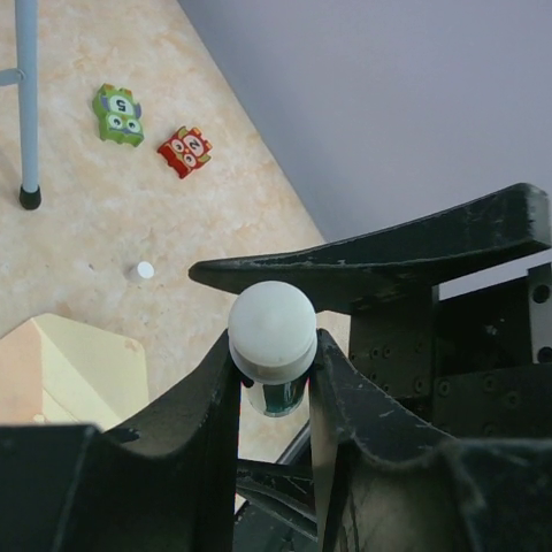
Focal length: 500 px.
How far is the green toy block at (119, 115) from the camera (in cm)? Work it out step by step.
Actual size ≈ 5.2 cm
Endpoints: (98, 118), (140, 113)
Size in pixels = √((140 - 98)² + (118 - 113)²) = 42 px
Depth = focal length · actual size / size in pixels = 500 · 5.2 / 42 = 61.9 cm
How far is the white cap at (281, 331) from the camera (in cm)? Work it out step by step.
Actual size ≈ 1.9 cm
Endpoints: (229, 335), (315, 330)
Size in pixels = √((315 - 229)² + (335 - 330)²) = 86 px
Depth = focal length · actual size / size in pixels = 500 · 1.9 / 86 = 11.0 cm
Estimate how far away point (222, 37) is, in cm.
81.7
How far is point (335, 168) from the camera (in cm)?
80.9
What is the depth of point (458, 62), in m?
0.65
